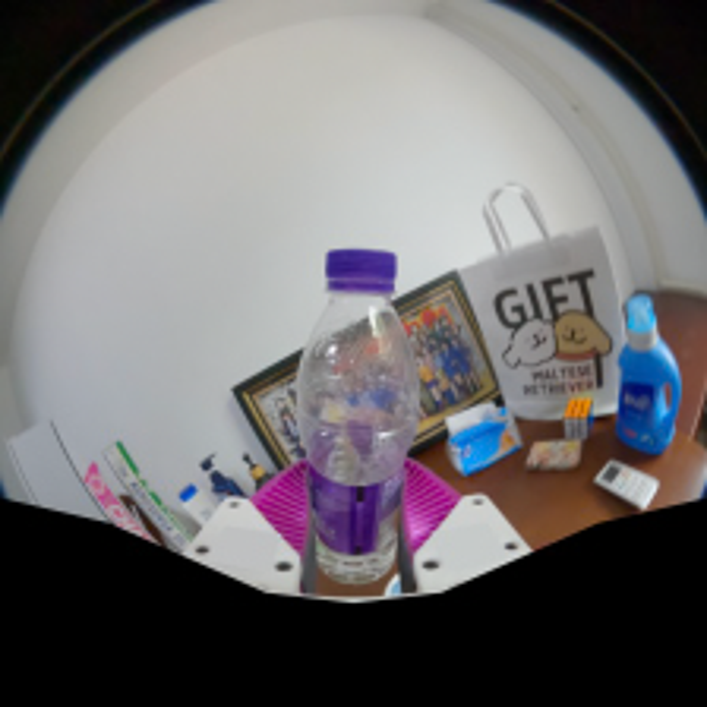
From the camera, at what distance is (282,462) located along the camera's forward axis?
2.016 feet

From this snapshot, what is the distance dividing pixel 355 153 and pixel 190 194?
479mm

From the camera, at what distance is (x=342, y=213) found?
0.623 m

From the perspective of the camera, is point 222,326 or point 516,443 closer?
point 516,443

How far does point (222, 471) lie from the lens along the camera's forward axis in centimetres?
69.6

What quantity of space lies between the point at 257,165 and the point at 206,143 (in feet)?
0.790

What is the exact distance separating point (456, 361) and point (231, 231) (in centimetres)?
64.6

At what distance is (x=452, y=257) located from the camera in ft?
2.139

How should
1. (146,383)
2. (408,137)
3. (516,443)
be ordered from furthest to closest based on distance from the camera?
(146,383)
(408,137)
(516,443)

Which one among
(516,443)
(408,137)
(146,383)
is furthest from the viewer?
(146,383)

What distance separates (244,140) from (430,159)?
1.781 ft

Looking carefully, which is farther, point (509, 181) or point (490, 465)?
point (509, 181)

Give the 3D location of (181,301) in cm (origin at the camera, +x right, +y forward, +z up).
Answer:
(-46.7, 62.6, 13.6)

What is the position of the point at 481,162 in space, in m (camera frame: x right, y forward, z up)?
(0.380, 0.615, 0.571)

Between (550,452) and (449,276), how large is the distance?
17.31 inches

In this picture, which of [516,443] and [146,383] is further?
[146,383]

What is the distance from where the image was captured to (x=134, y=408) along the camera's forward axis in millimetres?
655

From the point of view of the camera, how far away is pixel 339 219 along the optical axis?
0.625 m

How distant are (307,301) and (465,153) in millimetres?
649

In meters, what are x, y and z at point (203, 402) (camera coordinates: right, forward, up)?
(-0.416, 0.666, -0.138)

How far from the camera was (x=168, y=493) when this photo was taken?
27.60 inches

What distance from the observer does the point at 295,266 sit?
63.5cm

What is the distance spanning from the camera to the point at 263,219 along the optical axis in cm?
61.3
